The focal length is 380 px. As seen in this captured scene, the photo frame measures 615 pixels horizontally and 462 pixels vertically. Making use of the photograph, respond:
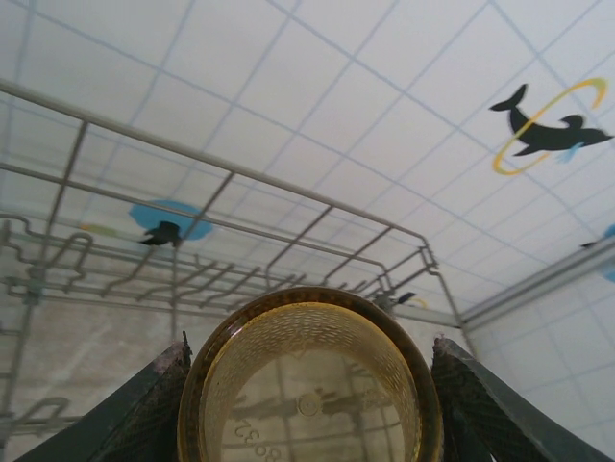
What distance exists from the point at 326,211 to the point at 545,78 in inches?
9.91

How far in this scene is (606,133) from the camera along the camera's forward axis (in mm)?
422

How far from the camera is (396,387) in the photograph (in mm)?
87

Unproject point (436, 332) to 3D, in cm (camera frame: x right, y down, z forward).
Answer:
(23.2, 17.7, 66.8)

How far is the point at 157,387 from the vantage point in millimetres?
73

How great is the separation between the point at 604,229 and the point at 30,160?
0.775 metres

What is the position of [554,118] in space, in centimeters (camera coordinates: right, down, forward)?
(26.2, -12.0, 39.2)

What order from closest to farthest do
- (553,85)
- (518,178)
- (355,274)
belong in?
(553,85) → (518,178) → (355,274)

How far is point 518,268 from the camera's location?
0.658m

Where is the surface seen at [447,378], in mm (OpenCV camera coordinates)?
(31, 32, 82)

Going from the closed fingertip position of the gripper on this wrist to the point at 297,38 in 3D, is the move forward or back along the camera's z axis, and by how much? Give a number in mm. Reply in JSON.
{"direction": "forward", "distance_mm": 186}

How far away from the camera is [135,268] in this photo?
15.41 inches

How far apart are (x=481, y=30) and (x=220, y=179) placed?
26.6cm

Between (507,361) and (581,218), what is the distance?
30.7 cm

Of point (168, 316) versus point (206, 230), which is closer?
point (168, 316)

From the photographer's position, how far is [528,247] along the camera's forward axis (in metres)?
0.606

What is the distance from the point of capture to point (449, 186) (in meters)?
0.451

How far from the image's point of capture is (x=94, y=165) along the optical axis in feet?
1.113

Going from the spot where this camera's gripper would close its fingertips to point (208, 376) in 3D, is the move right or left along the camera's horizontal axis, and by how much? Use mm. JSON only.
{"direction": "left", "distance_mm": 23}

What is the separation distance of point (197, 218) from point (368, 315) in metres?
0.283

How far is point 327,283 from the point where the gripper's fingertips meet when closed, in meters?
0.461

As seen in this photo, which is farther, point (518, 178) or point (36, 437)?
point (518, 178)

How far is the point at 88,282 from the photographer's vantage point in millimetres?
349

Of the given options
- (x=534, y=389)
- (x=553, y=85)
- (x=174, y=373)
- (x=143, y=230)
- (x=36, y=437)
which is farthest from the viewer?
(x=534, y=389)

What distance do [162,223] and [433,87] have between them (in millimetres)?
309

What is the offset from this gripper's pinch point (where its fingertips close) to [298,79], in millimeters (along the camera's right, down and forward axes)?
(-8, -159, 214)

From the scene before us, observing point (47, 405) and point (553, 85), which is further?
point (553, 85)
